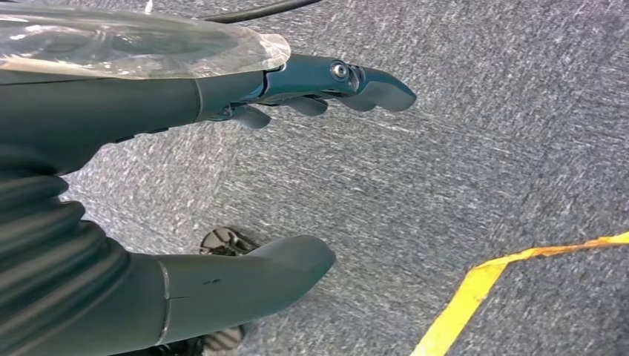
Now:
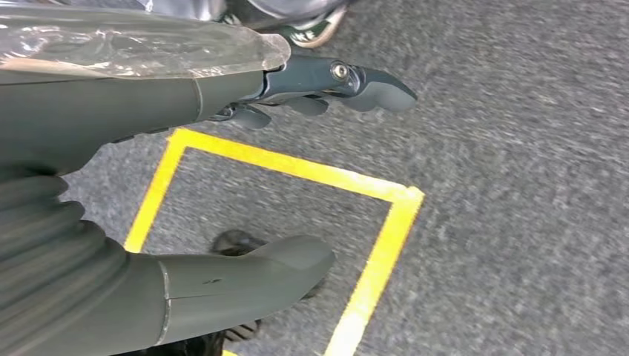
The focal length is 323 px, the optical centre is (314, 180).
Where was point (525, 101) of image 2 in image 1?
[546, 123]
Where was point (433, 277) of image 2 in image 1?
[431, 291]
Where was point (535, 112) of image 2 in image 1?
[555, 136]
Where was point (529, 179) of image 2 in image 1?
[541, 204]
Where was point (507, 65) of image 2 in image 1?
[532, 85]
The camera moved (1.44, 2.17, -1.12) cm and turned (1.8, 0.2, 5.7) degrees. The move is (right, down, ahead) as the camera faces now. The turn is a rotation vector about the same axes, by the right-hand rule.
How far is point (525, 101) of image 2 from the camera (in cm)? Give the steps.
In image 1: (546, 123)
Lens distortion: small
With the camera's turn undone = (546, 123) rotated by (-1.8, -0.2, -5.7) degrees = (537, 111)
Parallax in x = 537 - 525 = 12 px
Pixels from centre = 537 - 314 = 223 px
Depth = (focal length * move right - pixels from centre * move ahead) / parallax = (323 * 1.44 - 223 * (-1.12)) / 12 = (465.12 - (-249.76)) / 12 = 714.88 / 12 = 59.6 cm
